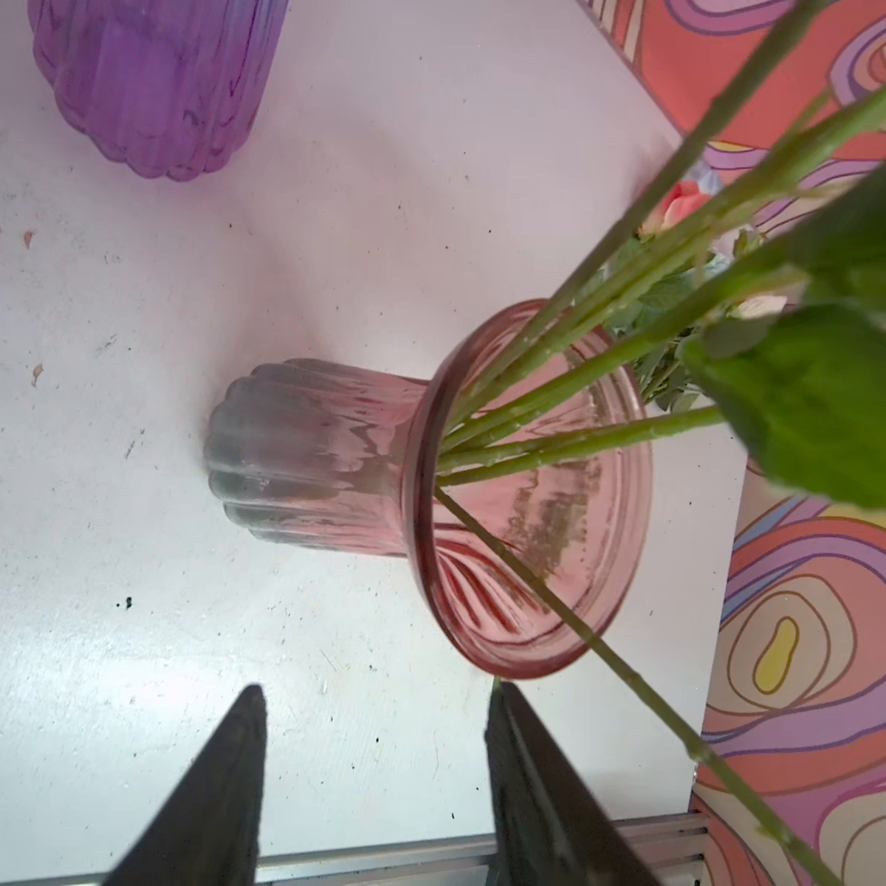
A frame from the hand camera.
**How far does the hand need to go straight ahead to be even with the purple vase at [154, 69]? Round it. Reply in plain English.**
The fingertips would draw level with the purple vase at [154, 69] after a forward move of 0.18 m.

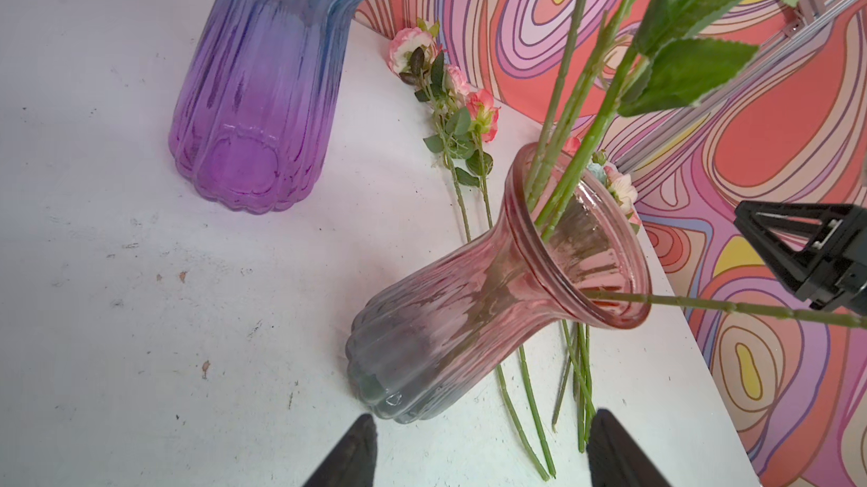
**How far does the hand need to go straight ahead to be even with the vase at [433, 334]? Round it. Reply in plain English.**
The fingertips would draw level with the vase at [433, 334] after a forward move of 0.11 m.

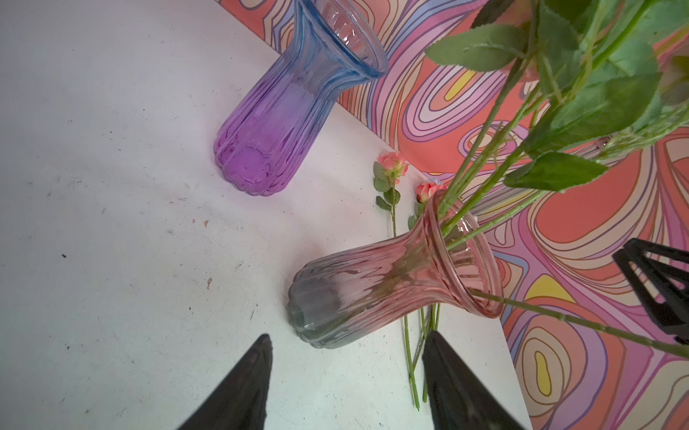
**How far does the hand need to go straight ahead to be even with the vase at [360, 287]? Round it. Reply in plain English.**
The fingertips would draw level with the vase at [360, 287] after a forward move of 0.12 m.

